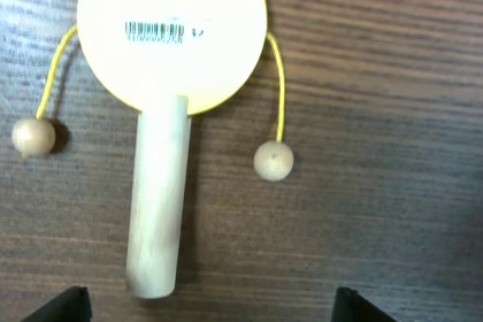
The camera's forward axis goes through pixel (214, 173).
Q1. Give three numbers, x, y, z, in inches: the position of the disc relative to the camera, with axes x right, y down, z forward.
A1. [-0.4, -1.6, 3.9]

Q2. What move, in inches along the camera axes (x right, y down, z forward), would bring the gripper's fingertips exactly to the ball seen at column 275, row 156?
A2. [0.8, -1.5, 0.7]

